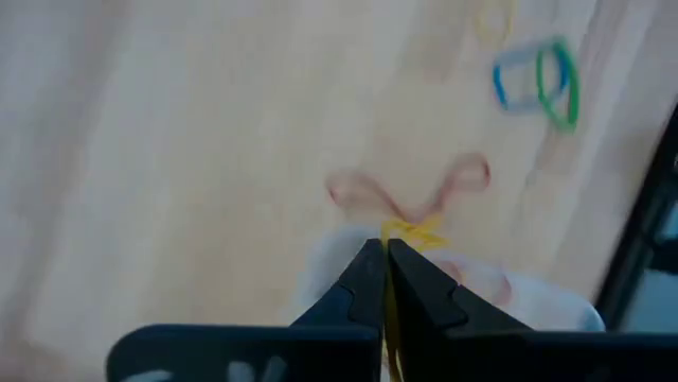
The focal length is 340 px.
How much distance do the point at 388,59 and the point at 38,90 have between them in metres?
0.310

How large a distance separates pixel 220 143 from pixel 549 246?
299 mm

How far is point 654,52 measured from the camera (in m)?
0.287

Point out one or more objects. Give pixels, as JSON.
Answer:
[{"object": "thin yellow band", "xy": [411, 230]}]

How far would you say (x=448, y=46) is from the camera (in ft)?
0.954

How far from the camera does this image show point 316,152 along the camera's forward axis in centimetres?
29.7

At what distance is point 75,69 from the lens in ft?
0.983

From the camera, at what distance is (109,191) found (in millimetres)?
303

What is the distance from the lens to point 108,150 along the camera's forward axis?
0.990ft

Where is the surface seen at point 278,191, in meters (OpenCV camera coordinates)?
(-0.056, -0.003, 0.299)

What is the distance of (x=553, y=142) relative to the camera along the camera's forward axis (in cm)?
29.2

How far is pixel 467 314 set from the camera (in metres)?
0.061

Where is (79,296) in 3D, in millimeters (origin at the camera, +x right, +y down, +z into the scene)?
(-237, 92, 307)

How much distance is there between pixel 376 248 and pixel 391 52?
0.241 m

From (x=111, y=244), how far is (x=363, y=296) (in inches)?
12.51
